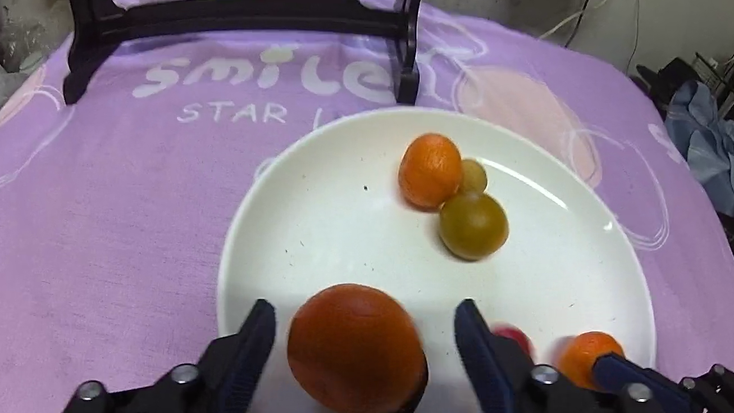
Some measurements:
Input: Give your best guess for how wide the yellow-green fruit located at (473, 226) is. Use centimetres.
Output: Somewhere near 3.9 centimetres.
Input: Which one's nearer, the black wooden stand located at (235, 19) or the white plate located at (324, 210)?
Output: Should be the white plate.
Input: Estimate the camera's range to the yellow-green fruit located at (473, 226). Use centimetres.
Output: Roughly 17.8 centimetres from the viewpoint.
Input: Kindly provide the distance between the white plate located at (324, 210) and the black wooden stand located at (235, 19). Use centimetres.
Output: Around 22.8 centimetres.
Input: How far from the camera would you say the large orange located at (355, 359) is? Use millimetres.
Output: The camera is 88 millimetres from the large orange located at (355, 359).
